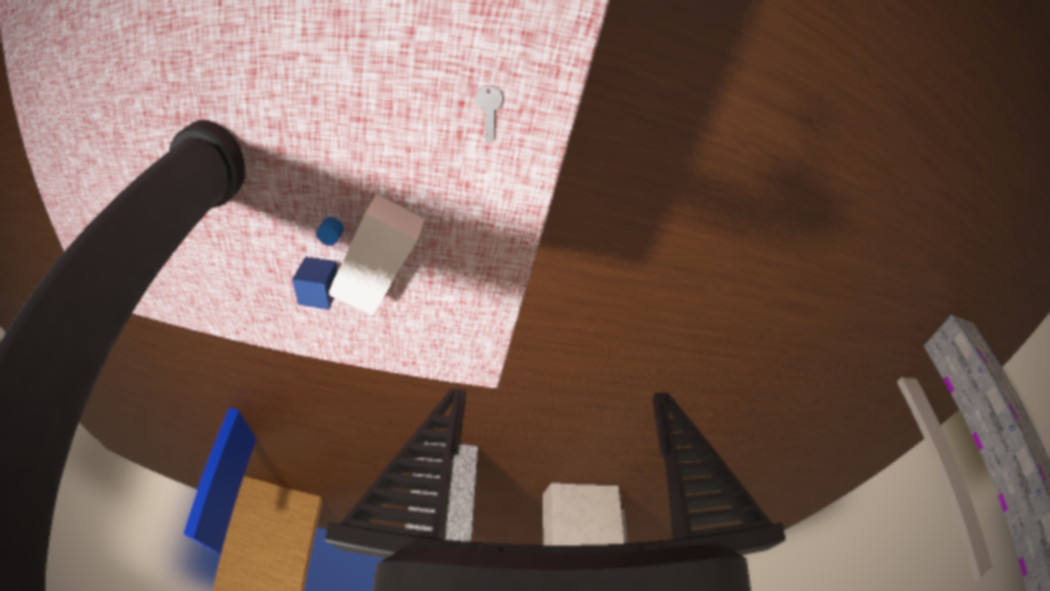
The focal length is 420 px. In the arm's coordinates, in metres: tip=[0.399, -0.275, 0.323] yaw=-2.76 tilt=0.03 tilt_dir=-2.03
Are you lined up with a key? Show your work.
Key: at (489, 107)
Where the gripper would land: (541, 122)
Offset right in the image ≈ -0.040 m
Offset up in the image ≈ 0.014 m
Image right, in the arm's axes = (cos(yaw), sin(yaw)) = (cos(-2.76), sin(-2.76)) = (-0.928, -0.372)
Image up, in the arm's axes = (-sin(yaw), cos(yaw)) = (0.372, -0.928)
Move = offset right × image right + offset up × image up = -0.040 × (-0.928, -0.372) + 0.014 × (0.372, -0.928) = (0.042, 0.002) m
Target = tip + move = (0.399, -0.275) + (0.042, 0.002) = (0.441, -0.273) m
Distance to move = √(0.042² + 0.002²) = 0.042 m
Lined up (within 0.02 m)? 0.042 ≥ 0.02, so no
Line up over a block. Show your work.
Block: at (376, 253)
Where the gripper would land: (541, 122)
Offset right in the image ≈ -0.145 m
Offset up in the image ≈ -0.106 m
Image right, in the arm's axes = (cos(yaw), sin(yaw)) = (cos(-2.76), sin(-2.76)) = (-0.928, -0.372)
Image up, in the arm's axes = (-sin(yaw), cos(yaw)) = (0.372, -0.928)
Move = offset right × image right + offset up × image up = -0.145 × (-0.928, -0.372) + (-0.106) × (0.372, -0.928) = (0.095, 0.152) m
Target = tip + move = (0.399, -0.275) + (0.095, 0.152) = (0.494, -0.123) m
Distance to move = √(0.095² + 0.152²) = 0.179 m
Lined up to begin with (within 0.02 m)? 0.179 ≥ 0.02, so no
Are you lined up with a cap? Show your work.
Cap: at (330, 232)
Where the gripper would land: (541, 122)
Offset right in the image ≈ -0.194 m
Offset up in the image ≈ -0.092 m
Image right, in the arm's axes = (cos(yaw), sin(yaw)) = (cos(-2.76), sin(-2.76)) = (-0.928, -0.372)
Image up, in the arm's axes = (-sin(yaw), cos(yaw)) = (0.372, -0.928)
Move = offset right × image right + offset up × image up = -0.194 × (-0.928, -0.372) + (-0.092) × (0.372, -0.928) = (0.146, 0.158) m
Target = tip + move = (0.399, -0.275) + (0.146, 0.158) = (0.545, -0.117) m
Distance to move = √(0.146² + 0.158²) = 0.215 m
Lined up (within 0.02 m)? 0.215 ≥ 0.02, so no
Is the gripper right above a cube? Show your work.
Cube: at (315, 283)
Where the gripper would land: (541, 122)
Offset right in the image ≈ -0.217 m
Offset up in the image ≈ -0.137 m
Image right, in the arm's axes = (cos(yaw), sin(yaw)) = (cos(-2.76), sin(-2.76)) = (-0.928, -0.372)
Image up, in the arm's axes = (-sin(yaw), cos(yaw)) = (0.372, -0.928)
Move = offset right × image right + offset up × image up = -0.217 × (-0.928, -0.372) + (-0.137) × (0.372, -0.928) = (0.150, 0.208) m
Target = tip + move = (0.399, -0.275) + (0.150, 0.208) = (0.549, -0.067) m
Distance to move = √(0.150² + 0.208²) = 0.256 m
Lined up (within 0.02 m)? 0.256 ≥ 0.02, so no
